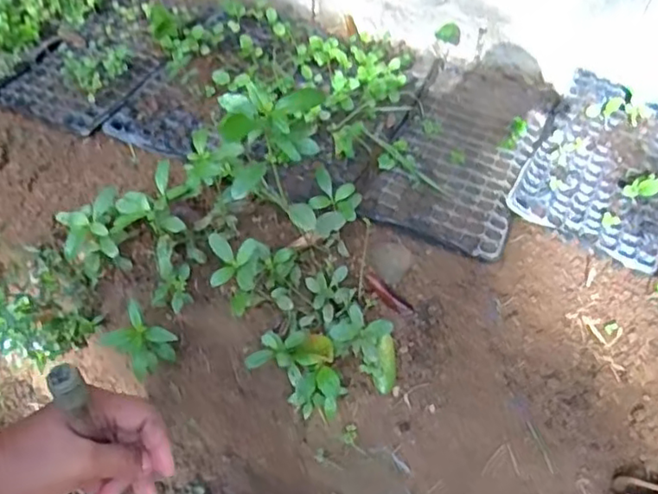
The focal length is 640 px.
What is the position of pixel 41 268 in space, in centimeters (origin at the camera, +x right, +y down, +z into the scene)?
(-55.0, 4.1, 122.3)

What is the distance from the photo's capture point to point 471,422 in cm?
101.4

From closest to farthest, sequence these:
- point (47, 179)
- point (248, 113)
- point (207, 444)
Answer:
1. point (248, 113)
2. point (207, 444)
3. point (47, 179)

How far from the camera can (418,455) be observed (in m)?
1.025

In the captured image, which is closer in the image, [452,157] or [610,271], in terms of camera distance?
[610,271]

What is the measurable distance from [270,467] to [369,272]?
0.398 m

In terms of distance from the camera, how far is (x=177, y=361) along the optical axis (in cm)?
116.2

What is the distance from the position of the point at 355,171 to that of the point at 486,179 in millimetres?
245

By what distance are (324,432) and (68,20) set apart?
1137mm

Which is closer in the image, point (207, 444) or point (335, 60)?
point (207, 444)

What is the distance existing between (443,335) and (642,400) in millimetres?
317

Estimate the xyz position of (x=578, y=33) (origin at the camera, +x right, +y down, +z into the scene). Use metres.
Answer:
(0.538, -0.459, 1.342)

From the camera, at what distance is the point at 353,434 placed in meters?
1.043

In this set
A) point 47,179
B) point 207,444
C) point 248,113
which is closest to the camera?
point 248,113

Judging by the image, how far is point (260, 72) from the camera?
4.449 feet

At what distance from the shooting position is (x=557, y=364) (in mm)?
1014

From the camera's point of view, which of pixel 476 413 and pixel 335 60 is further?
pixel 335 60

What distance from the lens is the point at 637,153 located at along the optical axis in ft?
4.103

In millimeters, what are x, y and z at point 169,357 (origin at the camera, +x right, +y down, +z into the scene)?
(-275, 190, 1105)

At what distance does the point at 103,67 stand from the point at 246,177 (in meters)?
0.695

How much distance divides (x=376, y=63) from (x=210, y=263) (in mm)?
554

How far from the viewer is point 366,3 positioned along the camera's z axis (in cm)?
147.8

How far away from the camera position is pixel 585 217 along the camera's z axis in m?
1.122
